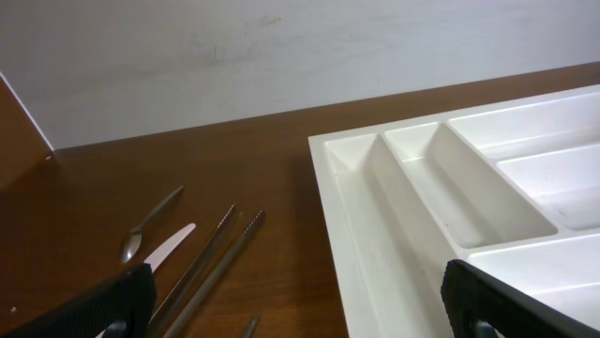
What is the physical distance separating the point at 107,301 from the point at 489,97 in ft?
2.029

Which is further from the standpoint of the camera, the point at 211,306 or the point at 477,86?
the point at 477,86

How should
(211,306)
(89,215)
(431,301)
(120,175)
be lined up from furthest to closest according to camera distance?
(120,175)
(89,215)
(211,306)
(431,301)

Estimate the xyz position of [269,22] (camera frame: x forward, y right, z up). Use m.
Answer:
(0.533, -0.056, 0.260)

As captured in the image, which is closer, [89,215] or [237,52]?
[89,215]

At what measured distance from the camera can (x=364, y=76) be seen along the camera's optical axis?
1.925 feet

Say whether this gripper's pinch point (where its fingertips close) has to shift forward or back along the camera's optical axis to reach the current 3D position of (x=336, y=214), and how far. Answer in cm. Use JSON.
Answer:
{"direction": "forward", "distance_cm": 19.1}

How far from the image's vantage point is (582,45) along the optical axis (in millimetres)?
567

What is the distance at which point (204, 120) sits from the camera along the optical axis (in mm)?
624

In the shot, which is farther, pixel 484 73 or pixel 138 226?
pixel 484 73

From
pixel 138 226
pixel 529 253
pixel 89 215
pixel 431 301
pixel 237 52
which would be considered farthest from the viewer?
pixel 237 52

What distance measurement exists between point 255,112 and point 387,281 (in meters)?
0.441

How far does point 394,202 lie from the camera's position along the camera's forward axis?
1.167 feet

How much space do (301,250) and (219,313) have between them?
0.321 feet

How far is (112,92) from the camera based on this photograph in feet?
1.933

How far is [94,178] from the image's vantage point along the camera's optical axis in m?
0.517

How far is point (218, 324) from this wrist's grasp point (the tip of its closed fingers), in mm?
210

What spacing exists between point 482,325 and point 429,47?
58.3 cm

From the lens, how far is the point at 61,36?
53.7 cm

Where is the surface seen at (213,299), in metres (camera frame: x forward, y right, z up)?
(0.286, -0.083, -0.122)

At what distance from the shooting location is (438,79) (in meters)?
0.595

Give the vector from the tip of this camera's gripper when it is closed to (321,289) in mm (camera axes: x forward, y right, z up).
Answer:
(181, 19, -75)

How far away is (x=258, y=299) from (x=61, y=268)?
0.830 ft

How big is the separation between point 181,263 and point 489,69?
2.079ft

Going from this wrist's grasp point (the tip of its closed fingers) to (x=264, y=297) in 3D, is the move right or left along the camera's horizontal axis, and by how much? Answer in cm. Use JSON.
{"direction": "left", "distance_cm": 3.3}

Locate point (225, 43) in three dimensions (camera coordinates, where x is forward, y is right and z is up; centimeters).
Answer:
(55.0, -13.8, 22.9)

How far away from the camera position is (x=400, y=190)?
1.128 ft
